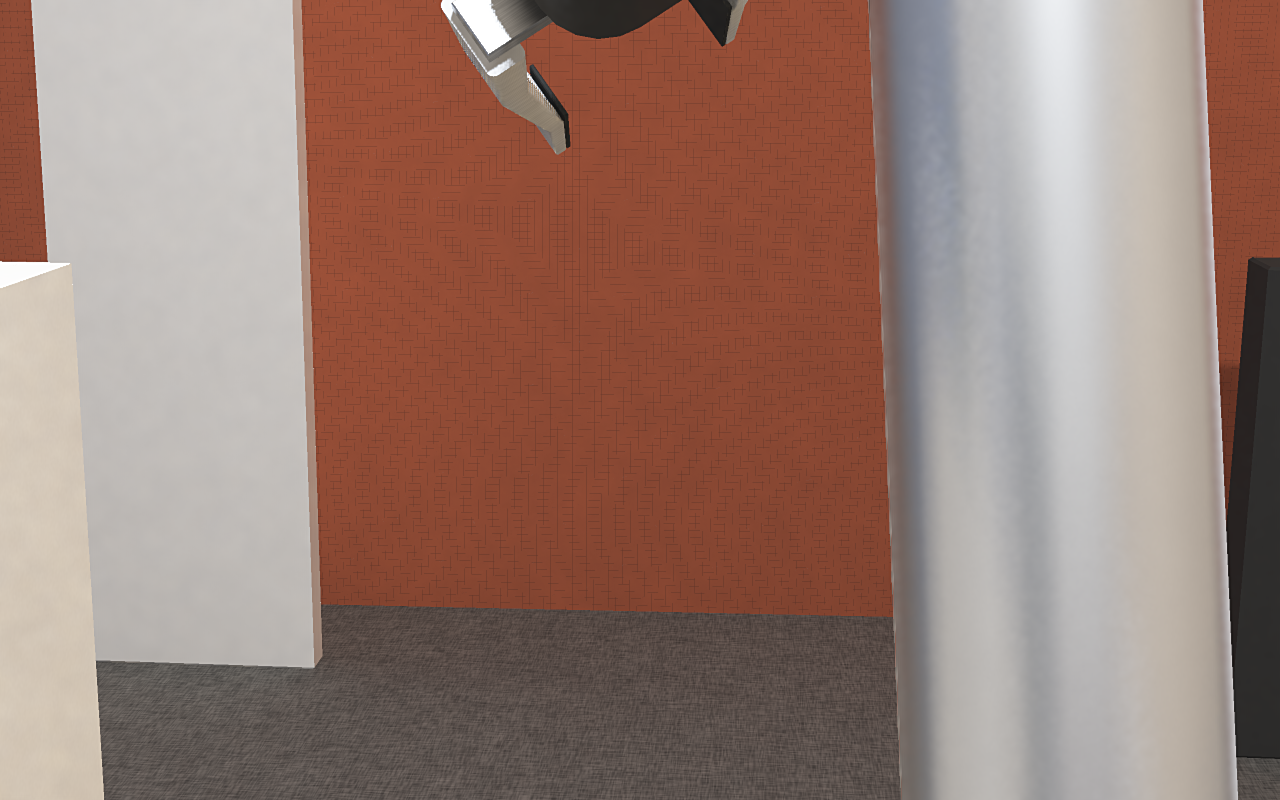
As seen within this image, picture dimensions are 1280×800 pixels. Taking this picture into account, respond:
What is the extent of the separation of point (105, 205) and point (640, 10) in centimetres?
234.2

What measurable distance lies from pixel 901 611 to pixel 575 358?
8.900ft

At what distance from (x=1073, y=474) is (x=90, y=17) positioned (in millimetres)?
2558

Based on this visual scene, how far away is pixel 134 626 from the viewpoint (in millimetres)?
2796

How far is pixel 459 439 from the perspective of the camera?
3023mm

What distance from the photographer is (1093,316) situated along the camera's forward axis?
10.13 inches

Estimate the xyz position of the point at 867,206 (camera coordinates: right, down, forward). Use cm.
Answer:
(37.2, -31.6, 290.8)

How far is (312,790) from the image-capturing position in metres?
2.36

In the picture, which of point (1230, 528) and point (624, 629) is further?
point (624, 629)

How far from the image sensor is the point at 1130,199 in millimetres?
258

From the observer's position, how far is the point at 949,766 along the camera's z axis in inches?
10.48

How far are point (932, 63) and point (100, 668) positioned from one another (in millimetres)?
2717

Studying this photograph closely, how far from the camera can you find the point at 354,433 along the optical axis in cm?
302.8

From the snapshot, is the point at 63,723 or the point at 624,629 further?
the point at 624,629

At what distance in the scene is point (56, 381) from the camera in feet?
0.93

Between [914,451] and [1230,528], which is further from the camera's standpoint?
[1230,528]

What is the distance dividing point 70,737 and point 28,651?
2.4cm

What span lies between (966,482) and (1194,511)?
0.03 metres

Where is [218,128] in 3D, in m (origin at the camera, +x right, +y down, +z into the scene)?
(-0.620, -0.400, 2.618)

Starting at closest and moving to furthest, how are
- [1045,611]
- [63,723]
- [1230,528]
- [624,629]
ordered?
1. [1045,611]
2. [63,723]
3. [1230,528]
4. [624,629]

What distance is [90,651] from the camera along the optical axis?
11.86 inches

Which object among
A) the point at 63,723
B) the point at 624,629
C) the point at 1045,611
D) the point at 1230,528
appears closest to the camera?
the point at 1045,611

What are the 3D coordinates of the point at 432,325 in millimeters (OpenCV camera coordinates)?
(-348, -125, 2982)
